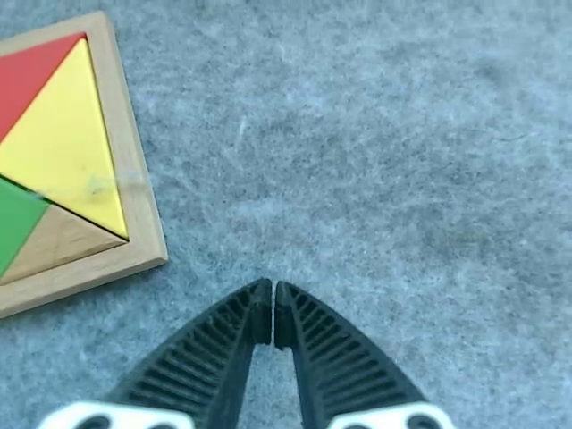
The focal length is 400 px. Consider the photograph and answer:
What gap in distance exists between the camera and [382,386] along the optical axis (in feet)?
0.277

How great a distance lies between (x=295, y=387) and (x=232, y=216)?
2.58 inches

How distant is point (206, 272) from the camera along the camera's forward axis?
0.151 m

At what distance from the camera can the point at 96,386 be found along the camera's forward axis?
141 millimetres

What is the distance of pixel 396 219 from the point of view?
0.152m

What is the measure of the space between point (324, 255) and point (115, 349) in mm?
82

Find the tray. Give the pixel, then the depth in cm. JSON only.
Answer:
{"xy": [137, 206], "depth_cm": 15.3}

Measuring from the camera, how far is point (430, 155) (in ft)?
0.517

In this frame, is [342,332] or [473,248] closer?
[342,332]

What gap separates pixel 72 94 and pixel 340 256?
0.128 m

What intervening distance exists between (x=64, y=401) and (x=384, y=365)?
11.6 centimetres

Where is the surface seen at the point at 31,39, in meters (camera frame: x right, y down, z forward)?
(-0.117, -0.078, 0.178)

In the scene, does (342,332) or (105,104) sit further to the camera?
(105,104)

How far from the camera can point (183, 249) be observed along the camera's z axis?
154 millimetres

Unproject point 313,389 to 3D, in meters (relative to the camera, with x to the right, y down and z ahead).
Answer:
(0.003, 0.036, 0.084)

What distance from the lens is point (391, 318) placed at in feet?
0.468

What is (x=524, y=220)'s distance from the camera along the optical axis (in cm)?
14.9

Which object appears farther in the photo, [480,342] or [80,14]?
[80,14]
